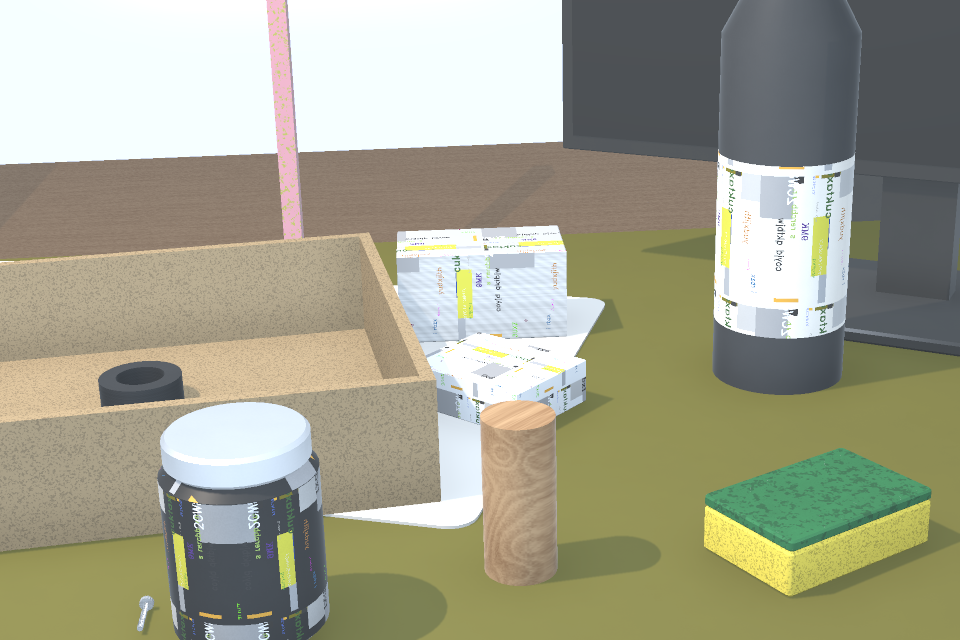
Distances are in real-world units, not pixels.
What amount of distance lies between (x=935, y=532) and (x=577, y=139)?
51.7cm

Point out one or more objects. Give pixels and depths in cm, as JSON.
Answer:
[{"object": "bolt", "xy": [145, 607], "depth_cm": 74.3}, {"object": "box", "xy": [483, 282], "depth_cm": 108.1}]

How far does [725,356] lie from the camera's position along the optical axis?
3.295ft

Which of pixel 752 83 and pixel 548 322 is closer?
pixel 752 83

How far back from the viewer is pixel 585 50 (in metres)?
1.189

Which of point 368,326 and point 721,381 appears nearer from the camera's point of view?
point 721,381

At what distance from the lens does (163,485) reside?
2.254ft

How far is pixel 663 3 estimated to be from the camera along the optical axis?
3.761 ft

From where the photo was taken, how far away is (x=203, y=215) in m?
4.675

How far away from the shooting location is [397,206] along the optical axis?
4712mm

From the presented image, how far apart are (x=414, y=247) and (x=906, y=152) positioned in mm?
368

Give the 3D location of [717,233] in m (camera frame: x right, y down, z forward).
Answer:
(0.158, -0.058, 0.994)

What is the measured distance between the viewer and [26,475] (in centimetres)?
79.7

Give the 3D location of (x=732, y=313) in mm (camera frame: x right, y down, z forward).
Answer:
(168, -4, 989)

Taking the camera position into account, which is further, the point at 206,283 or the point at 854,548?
the point at 206,283

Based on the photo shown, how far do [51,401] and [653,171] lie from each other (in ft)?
13.699

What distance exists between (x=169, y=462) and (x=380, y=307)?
333mm

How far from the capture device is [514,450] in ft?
2.417
